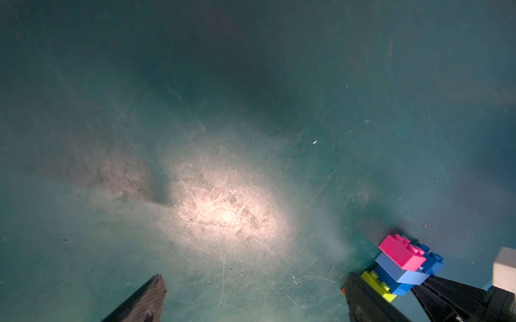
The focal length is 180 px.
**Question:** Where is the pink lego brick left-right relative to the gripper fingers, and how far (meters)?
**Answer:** 0.169 m to the right

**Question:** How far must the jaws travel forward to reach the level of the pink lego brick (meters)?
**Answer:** ~0.080 m

